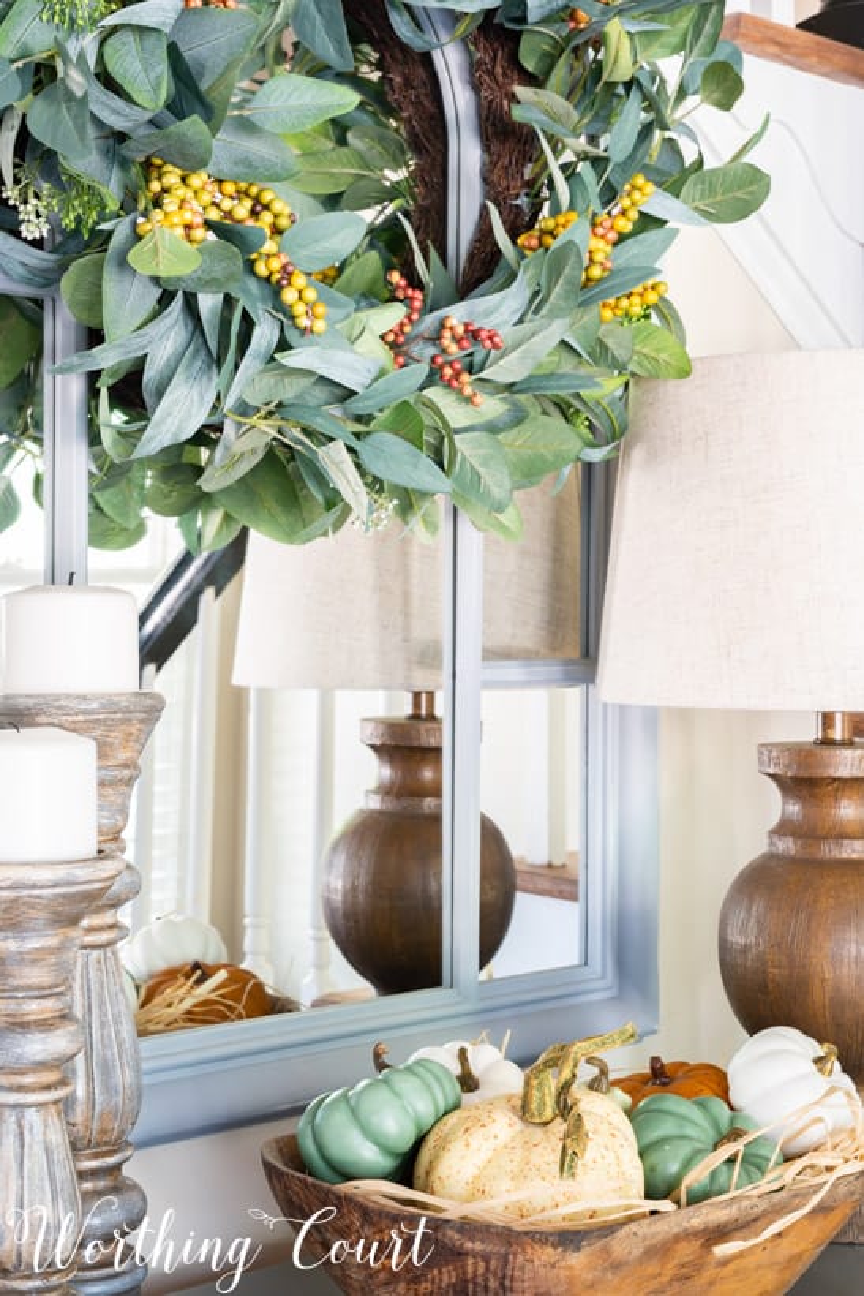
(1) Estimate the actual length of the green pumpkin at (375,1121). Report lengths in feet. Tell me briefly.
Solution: It's 0.3 feet long.
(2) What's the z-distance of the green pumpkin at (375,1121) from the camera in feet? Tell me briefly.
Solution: Looks like 4.5 feet.
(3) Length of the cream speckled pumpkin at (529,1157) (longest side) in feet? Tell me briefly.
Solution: Somewhere around 0.4 feet.
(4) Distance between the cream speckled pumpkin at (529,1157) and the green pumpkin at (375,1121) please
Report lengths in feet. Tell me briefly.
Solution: Best guess: 0.3 feet.
